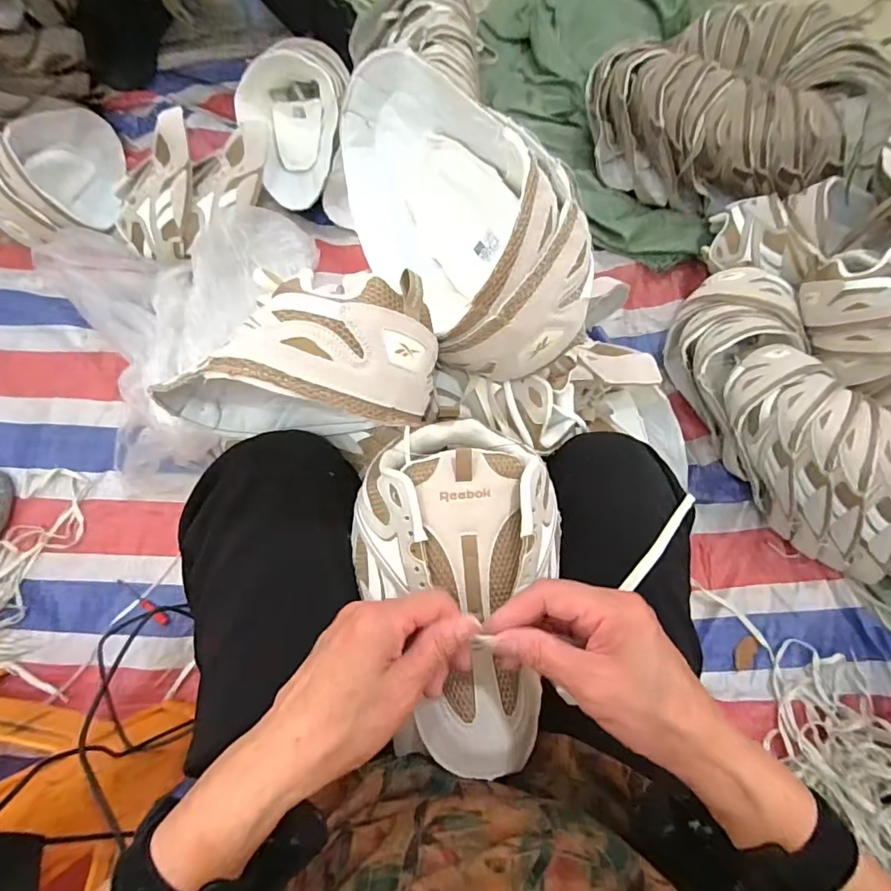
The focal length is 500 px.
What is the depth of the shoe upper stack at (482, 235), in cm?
37.4
